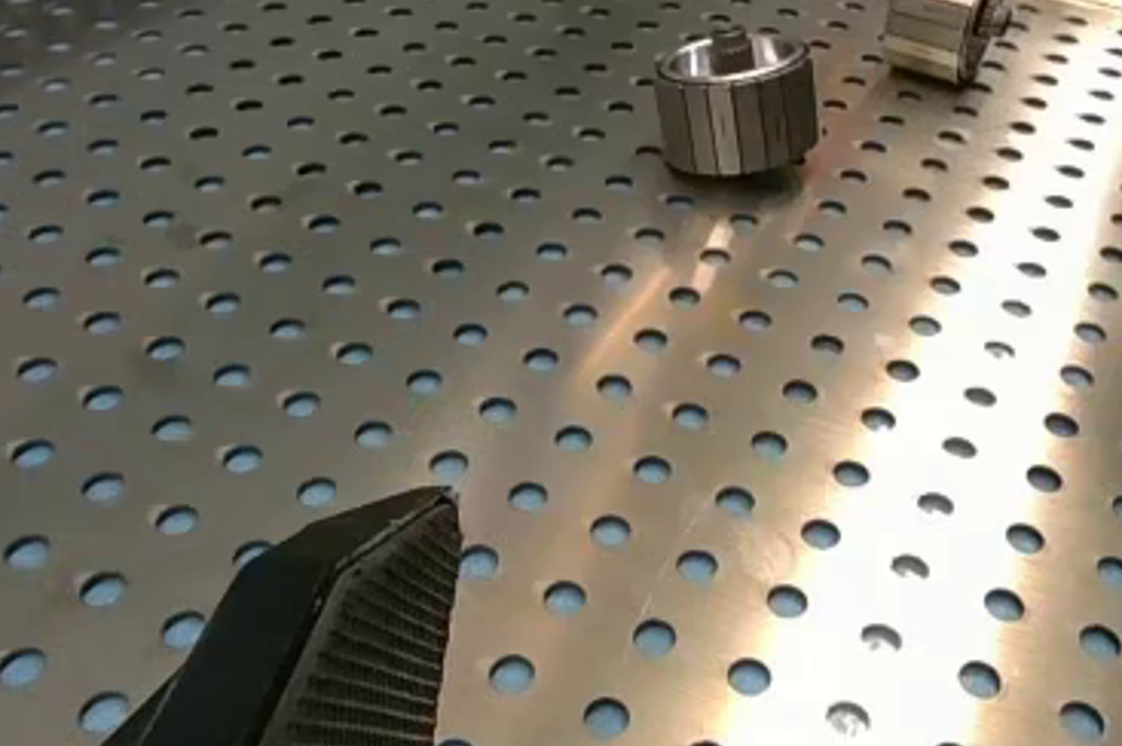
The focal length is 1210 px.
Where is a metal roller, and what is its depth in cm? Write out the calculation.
Position in the image: (735, 90)
Edge pixels: (658, 108), (813, 95)
Size in pixels = √((813 - 658)² + (108 - 95)²) = 156 px
Physical size ≈ 3.6 cm
Distance = focal length × physical size / size in pixels = 1210 × 3.6 / 156 = 27.9 cm
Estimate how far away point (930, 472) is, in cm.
21.3
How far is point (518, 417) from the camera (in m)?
0.22
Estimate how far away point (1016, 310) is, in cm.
25.3
